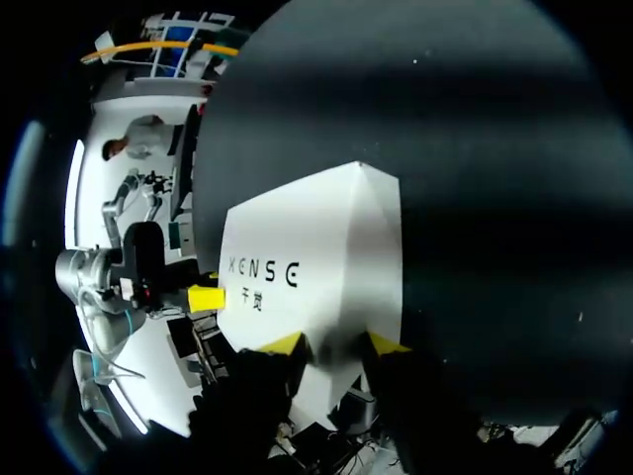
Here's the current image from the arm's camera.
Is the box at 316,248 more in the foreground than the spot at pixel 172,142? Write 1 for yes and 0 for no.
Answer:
1
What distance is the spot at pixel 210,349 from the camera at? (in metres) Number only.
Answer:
2.114
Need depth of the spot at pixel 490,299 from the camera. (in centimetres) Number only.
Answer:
9.6
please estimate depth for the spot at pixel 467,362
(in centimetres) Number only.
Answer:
10.6
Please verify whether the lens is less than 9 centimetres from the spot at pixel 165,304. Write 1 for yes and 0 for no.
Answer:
0
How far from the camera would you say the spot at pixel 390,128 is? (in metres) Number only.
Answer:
0.125
